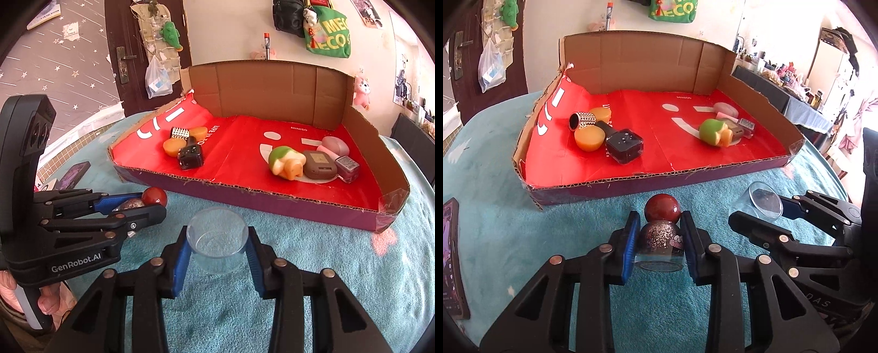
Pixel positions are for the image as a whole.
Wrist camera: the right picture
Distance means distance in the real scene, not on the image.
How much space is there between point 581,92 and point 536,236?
260 mm

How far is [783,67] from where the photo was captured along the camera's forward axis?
3.563ft

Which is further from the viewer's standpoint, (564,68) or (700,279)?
(564,68)

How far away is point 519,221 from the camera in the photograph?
11.7cm

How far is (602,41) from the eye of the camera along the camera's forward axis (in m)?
0.223

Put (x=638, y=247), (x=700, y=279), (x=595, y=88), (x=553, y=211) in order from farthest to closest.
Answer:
(x=595, y=88) > (x=553, y=211) > (x=638, y=247) > (x=700, y=279)

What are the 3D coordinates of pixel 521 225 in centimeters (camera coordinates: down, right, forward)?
(4.9, -13.1, 11.5)

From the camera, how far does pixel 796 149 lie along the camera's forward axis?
191mm

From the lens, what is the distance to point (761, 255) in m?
0.067

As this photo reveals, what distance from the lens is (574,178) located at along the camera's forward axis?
0.152m

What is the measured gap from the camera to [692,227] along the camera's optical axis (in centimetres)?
9.7

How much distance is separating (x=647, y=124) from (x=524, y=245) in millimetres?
220

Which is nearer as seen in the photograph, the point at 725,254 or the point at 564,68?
the point at 725,254

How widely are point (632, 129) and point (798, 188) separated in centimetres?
28.2

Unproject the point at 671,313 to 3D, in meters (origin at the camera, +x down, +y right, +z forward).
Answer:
(0.105, 0.009, 0.092)

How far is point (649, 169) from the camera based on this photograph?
18.0cm

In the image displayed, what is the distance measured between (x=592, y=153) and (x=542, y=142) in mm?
61
